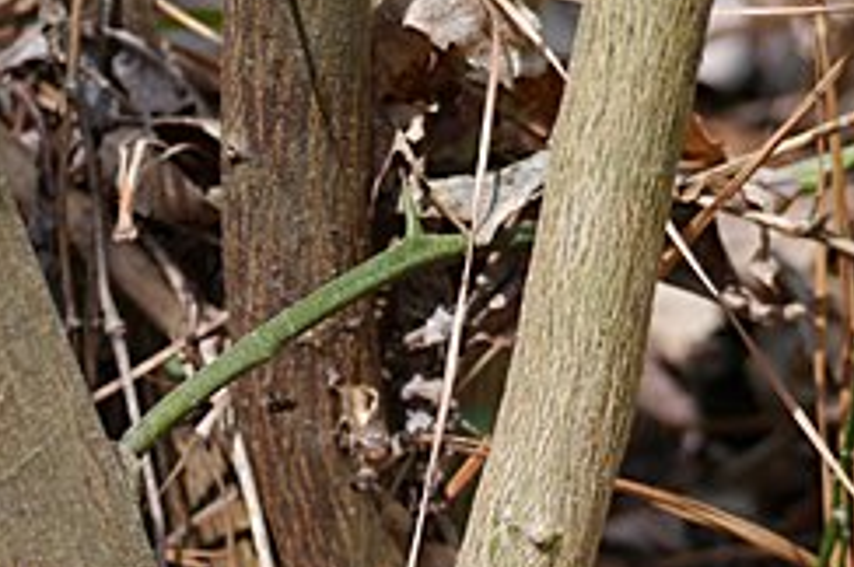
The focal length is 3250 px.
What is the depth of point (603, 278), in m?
0.658
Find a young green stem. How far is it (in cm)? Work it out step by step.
Location: (295, 327)
Endpoints: (124, 435), (526, 232)
Size in pixels = √((526 - 124)² + (435 - 232)²) = 450 px
Actual size ≈ 9.9 cm
Depth = focal length × actual size / size in pixels = 3250 × 9.9 / 450 = 71.5 cm
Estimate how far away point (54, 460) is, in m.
0.668
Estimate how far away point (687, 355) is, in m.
1.041
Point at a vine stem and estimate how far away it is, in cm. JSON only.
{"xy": [845, 509], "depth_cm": 76.7}
